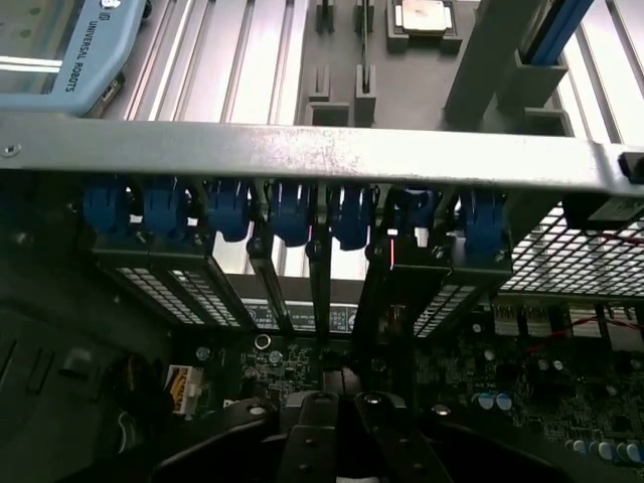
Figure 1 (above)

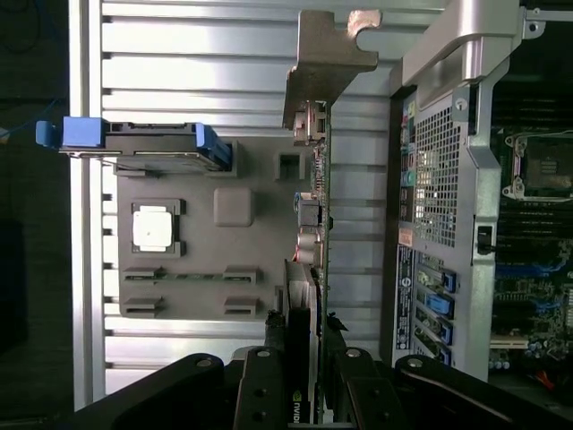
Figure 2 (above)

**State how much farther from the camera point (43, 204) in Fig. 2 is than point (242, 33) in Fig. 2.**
Approximately 837 mm.

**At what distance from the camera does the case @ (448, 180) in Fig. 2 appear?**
Approximately 281 mm.

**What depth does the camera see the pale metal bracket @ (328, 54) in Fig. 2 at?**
Approximately 108 mm.

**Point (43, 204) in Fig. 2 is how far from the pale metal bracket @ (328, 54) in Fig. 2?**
Approximately 1421 mm.

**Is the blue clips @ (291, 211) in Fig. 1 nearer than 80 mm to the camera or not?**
No.

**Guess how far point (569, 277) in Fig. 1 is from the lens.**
Approximately 180 mm.

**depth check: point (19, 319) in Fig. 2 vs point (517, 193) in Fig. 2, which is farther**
Point (19, 319) in Fig. 2.

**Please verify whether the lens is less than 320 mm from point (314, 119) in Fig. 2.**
Yes.

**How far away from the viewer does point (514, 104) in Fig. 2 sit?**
Approximately 382 mm.

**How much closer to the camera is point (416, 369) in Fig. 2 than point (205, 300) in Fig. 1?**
83 mm.

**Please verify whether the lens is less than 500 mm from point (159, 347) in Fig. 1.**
Yes.

